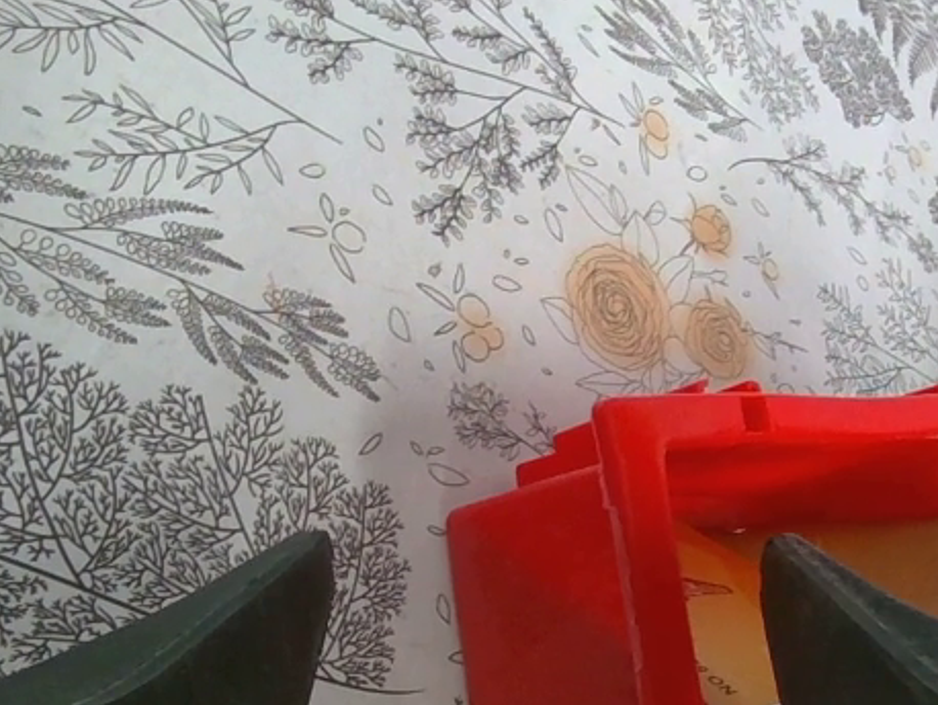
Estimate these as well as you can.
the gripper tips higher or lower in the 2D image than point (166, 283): lower
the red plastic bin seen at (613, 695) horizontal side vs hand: right
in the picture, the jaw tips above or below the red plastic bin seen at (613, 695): above
